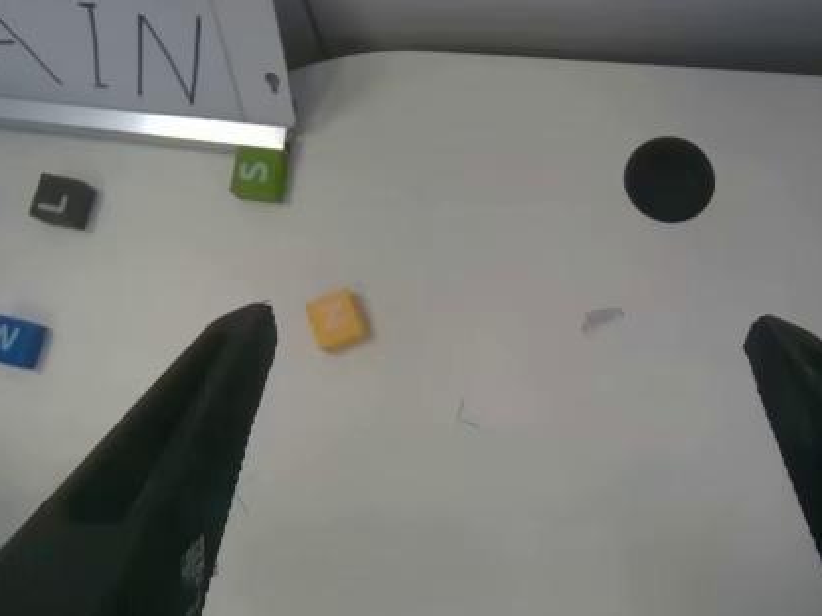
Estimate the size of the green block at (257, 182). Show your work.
Actual size ≈ 3.3 cm
Edge pixels: (256, 201), (261, 149)
Apparent size = √((261 − 256)² + (201 − 149)²) = 52 px
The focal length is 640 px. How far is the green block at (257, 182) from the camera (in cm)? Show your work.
Depth = focal length × actual size / apparent size = 640 × 3.3 / 52 = 40.6 cm
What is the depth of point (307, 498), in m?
0.40
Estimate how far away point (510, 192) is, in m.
0.42
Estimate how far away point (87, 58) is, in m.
0.39
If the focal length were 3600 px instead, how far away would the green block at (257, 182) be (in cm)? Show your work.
Depth = focal length × actual size / apparent size = 3600 × 3.3 / 52 = 228.5 cm
